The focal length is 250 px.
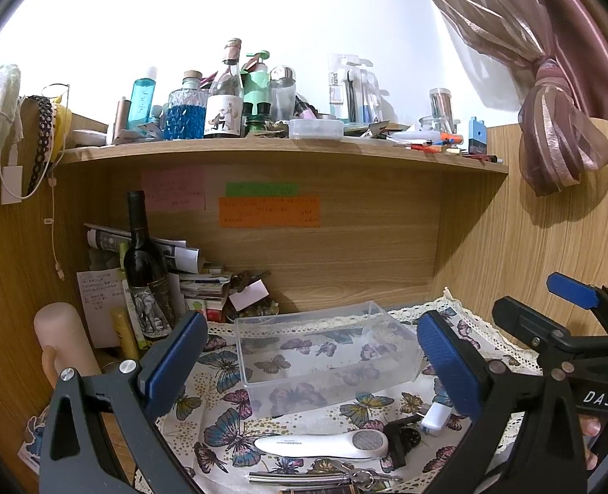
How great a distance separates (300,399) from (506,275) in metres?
0.423

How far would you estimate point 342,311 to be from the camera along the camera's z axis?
446 millimetres

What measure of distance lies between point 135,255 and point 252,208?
0.842ft

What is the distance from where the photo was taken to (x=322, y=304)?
22.90 inches

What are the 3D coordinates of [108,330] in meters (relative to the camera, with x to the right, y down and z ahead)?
(-0.353, 0.153, 0.337)

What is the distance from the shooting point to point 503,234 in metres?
0.375

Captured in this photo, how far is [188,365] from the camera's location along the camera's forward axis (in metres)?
0.082

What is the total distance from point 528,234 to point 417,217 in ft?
0.939

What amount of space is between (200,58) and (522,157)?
2.115 ft

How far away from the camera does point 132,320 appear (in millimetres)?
350

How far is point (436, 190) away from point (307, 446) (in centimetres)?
59.7

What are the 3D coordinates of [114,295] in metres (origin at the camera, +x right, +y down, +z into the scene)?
(-0.327, 0.085, 0.342)

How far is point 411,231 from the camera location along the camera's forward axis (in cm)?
57.7

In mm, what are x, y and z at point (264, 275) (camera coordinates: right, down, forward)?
(-79, 56, 502)

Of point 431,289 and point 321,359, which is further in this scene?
point 431,289

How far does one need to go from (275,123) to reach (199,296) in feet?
1.002

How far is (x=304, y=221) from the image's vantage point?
529 mm

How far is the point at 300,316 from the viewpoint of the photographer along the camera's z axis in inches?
16.82

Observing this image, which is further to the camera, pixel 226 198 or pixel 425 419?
pixel 226 198

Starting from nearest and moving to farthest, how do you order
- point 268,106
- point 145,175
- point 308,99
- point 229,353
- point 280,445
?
point 280,445 → point 268,106 → point 229,353 → point 145,175 → point 308,99

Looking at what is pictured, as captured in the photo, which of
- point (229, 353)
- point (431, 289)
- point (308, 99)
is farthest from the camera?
point (431, 289)

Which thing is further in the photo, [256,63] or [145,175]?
[145,175]

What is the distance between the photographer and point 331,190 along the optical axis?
0.521 metres
